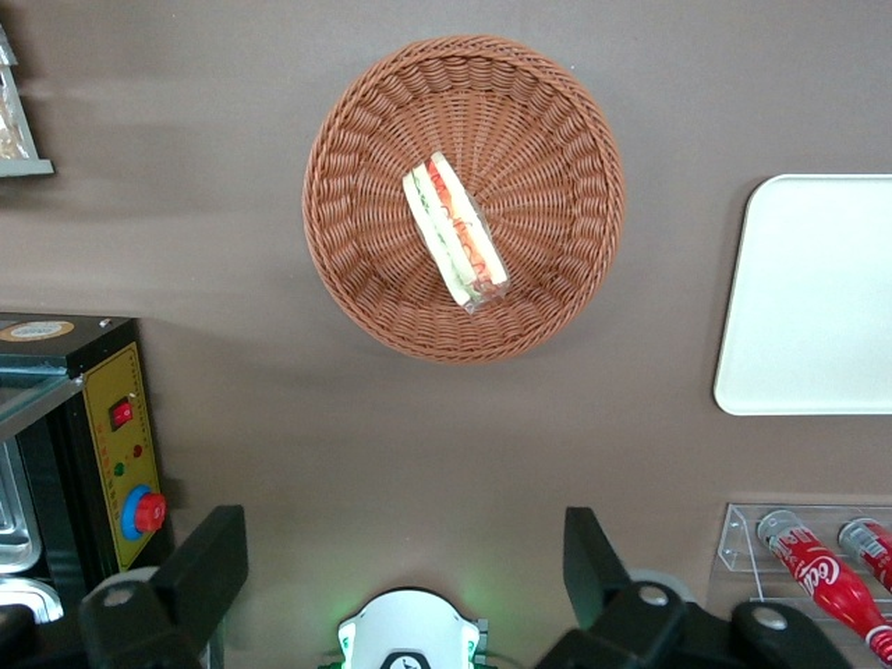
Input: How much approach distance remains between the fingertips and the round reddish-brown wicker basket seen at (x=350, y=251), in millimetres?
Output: ~391 millimetres.
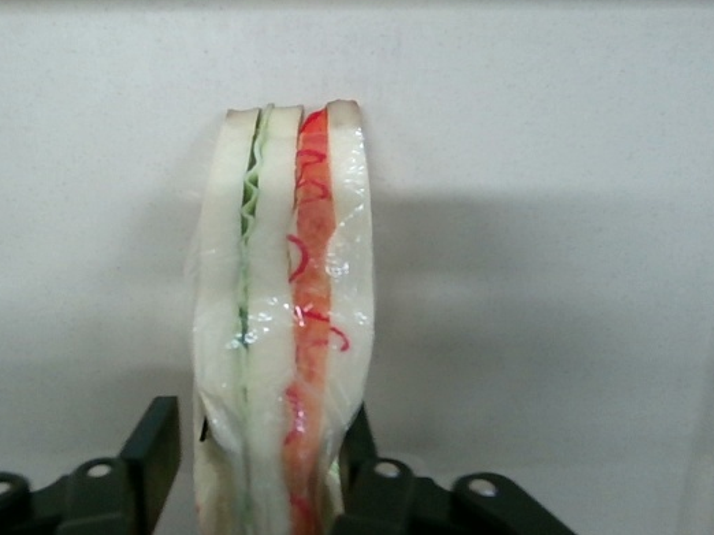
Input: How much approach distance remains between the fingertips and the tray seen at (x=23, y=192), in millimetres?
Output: ~45 millimetres.
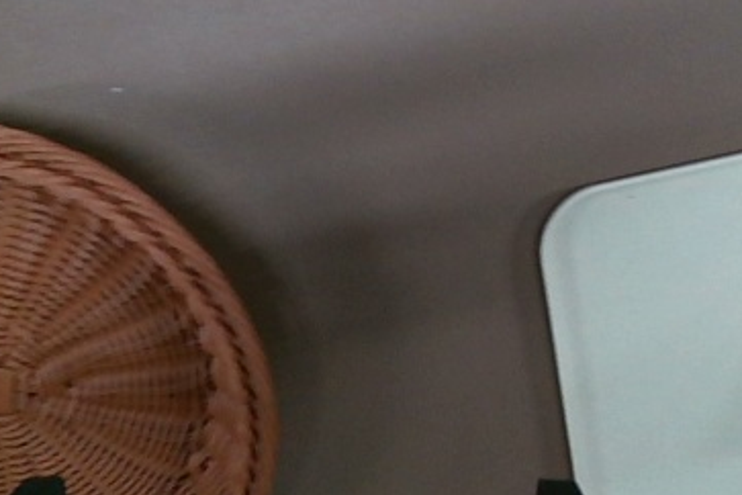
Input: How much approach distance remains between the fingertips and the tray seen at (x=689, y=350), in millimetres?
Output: ~259 millimetres.
